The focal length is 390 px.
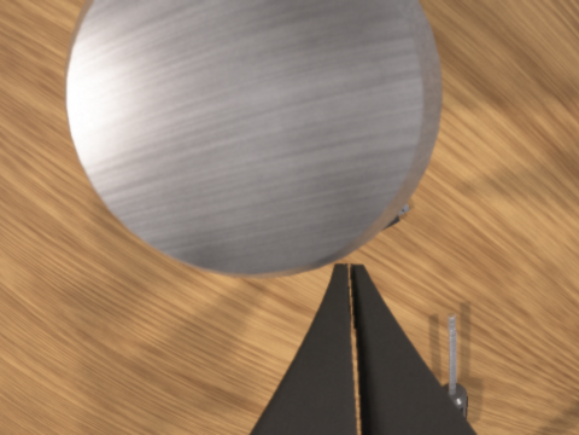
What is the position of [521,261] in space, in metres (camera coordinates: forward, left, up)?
(0.201, -0.136, -0.026)

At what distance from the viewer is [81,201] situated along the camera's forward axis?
21.2cm

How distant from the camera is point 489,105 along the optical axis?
0.16 meters

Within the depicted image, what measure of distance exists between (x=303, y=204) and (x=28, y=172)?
22.1 cm

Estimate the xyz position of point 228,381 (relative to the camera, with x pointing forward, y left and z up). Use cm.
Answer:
(27.2, 4.7, -12.1)

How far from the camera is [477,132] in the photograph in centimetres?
17.0

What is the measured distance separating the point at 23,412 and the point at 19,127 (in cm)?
37.7

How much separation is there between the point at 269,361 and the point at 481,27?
0.24 meters

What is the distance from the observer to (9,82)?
18.1cm

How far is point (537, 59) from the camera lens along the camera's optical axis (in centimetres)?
14.9

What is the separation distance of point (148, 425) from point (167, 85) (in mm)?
364

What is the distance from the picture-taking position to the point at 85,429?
35.2 cm

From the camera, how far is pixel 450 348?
21.9 cm

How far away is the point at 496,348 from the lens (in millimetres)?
235
